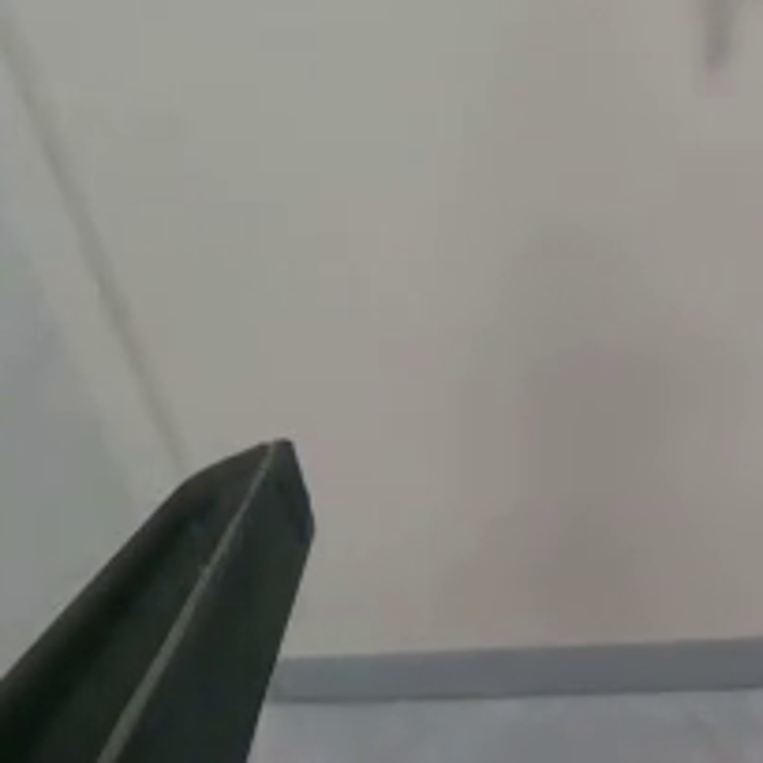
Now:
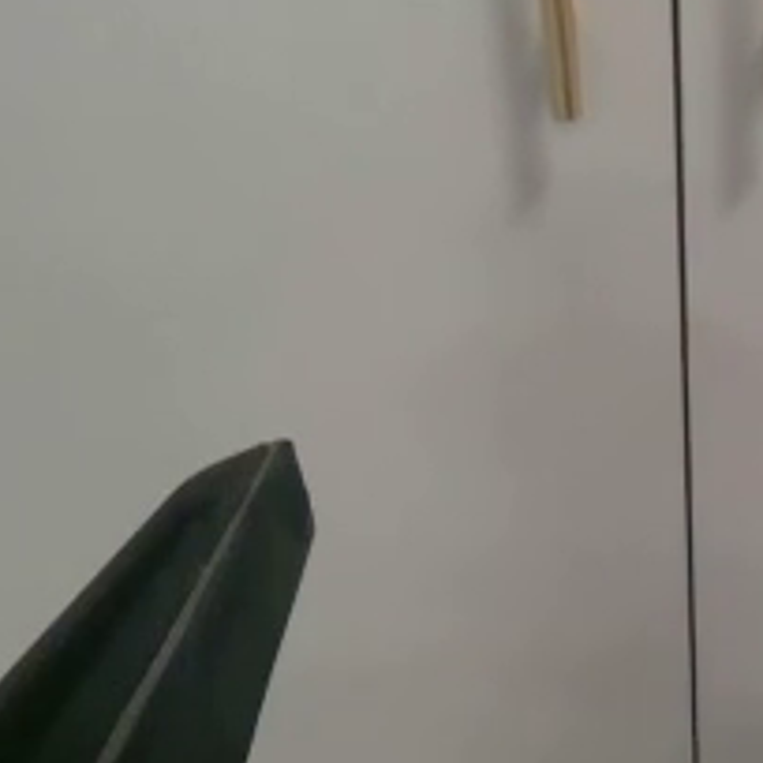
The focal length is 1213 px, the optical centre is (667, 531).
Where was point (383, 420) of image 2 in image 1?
[587, 257]
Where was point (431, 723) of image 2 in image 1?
[603, 548]
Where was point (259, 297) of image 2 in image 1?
[496, 148]
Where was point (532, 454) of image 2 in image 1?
[708, 285]
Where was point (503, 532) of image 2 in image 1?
[678, 360]
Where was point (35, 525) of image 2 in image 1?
[286, 365]
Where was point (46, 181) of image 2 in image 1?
[335, 50]
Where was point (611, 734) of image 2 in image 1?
[756, 556]
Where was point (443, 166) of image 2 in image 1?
[655, 28]
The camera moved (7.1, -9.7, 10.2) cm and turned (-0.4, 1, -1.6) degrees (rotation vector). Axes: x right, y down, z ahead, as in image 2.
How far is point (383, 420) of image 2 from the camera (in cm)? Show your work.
In image 1: (587, 257)
Lens distortion: small
Corrected for the turn = (587, 257) rotated by (0.4, -1, 1.6) degrees = (573, 245)
Parallax in x = 573 - 383 = 190 px
Pixels from centre = 573 - 667 = -94 px
Depth = (focal length · move right - pixels from centre · move ahead) / parallax = (1213 · 7.1 - (-94) · 10.2) / 190 = (8612.3 - (-958.8)) / 190 = 9571.1 / 190 = 50.4 cm
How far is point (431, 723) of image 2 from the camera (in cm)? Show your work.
In image 1: (603, 548)
Lens distortion: small
Corrected for the turn = (603, 548) rotated by (0.4, -1, 1.6) degrees = (581, 537)
Parallax in y = 537 - 723 = -186 px
Pixels from centre = 537 - 531 = 6 px
Depth = (focal length · move down - pixels from centre · move ahead) / parallax = (1213 · (-9.7) - 6 · 10.2) / (-186) = (-11766.1 - 61.2) / (-186) = -11827.3 / (-186) = 63.6 cm
